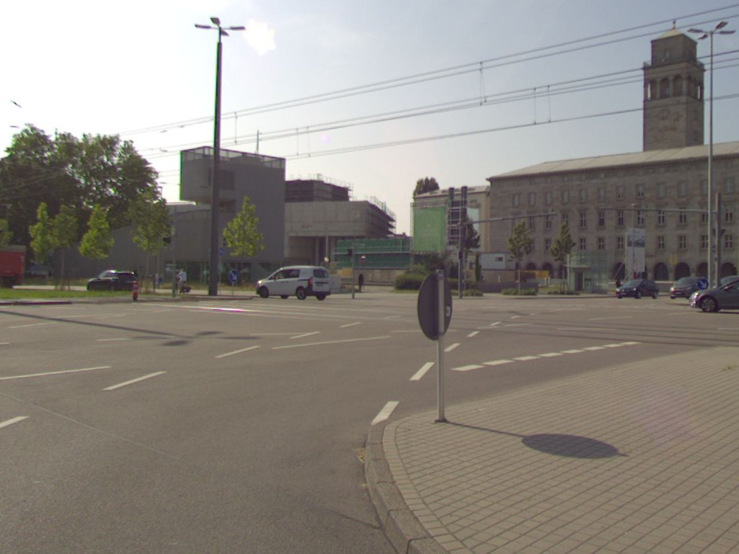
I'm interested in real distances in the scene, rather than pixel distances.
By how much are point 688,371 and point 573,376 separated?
58.7 inches

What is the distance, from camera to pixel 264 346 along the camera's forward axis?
13944mm

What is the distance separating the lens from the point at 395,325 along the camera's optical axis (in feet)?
61.0

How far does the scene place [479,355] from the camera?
12.1m

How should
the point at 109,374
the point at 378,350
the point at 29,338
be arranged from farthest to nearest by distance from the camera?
the point at 29,338 → the point at 378,350 → the point at 109,374

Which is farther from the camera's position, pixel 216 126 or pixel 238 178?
pixel 238 178

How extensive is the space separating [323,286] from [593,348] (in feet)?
85.6

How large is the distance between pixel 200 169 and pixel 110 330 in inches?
2215

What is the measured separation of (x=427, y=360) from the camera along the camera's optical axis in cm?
1136

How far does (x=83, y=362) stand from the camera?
1191cm

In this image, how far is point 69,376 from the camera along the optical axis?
406 inches

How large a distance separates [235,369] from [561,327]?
1063 cm

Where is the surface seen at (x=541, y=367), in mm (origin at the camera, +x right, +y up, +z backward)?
(2535, -1297, -10413)

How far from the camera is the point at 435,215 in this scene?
70.7 metres

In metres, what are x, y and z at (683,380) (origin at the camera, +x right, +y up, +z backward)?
(3.73, -1.20, -8.26)

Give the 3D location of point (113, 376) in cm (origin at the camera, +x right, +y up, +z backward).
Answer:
(-352, -133, -1048)

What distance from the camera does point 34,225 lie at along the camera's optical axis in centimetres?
8313

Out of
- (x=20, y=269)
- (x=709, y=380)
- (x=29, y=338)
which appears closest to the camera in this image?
(x=709, y=380)

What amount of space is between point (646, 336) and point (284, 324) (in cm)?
907

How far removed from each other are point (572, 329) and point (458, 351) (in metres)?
6.25

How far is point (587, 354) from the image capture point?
12275 mm

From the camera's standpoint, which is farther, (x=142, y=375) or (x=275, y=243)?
(x=275, y=243)

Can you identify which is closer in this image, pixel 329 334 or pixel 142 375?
pixel 142 375
